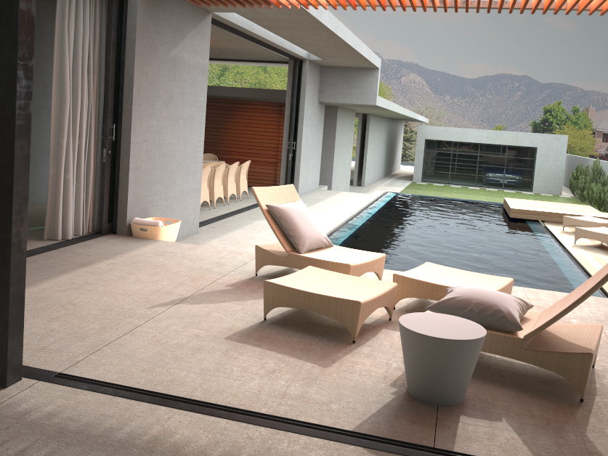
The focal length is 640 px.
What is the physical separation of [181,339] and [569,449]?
2.31 meters

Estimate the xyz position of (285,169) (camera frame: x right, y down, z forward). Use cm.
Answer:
(-44, -141, 1541)

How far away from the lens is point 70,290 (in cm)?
508

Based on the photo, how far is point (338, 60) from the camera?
14731 millimetres

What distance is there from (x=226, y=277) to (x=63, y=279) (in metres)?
1.42

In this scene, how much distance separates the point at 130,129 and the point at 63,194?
1.07m

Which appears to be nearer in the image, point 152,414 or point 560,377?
point 152,414

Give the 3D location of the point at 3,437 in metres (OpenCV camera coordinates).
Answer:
(-1.29, 0.90, 2.78)

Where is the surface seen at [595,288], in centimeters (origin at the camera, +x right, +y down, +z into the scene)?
(161, 33, 365)

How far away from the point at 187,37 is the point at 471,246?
5473 mm

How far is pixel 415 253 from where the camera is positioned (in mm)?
9472

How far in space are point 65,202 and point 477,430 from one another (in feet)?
16.7

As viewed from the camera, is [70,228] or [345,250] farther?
[70,228]

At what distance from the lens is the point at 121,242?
7.09 meters

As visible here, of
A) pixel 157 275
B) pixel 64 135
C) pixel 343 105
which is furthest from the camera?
pixel 343 105

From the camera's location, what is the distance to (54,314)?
176 inches

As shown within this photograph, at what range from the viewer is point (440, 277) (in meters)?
5.41

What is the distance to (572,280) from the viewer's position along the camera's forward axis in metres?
8.47

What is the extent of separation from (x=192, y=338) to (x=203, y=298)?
3.12 feet

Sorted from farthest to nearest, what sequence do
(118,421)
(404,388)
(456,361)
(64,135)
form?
(64,135) → (404,388) → (456,361) → (118,421)

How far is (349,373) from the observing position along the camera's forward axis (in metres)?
3.88

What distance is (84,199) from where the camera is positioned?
23.5ft

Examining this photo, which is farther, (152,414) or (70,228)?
(70,228)
